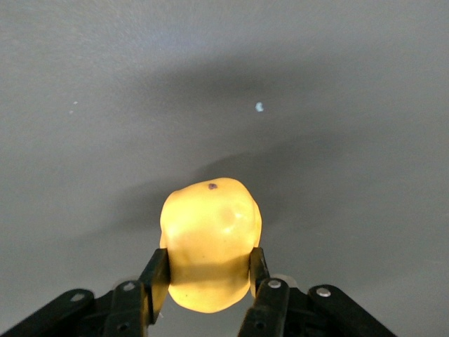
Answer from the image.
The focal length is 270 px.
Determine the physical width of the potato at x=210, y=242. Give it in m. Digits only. 0.057
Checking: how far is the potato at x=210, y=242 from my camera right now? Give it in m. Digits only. 0.142
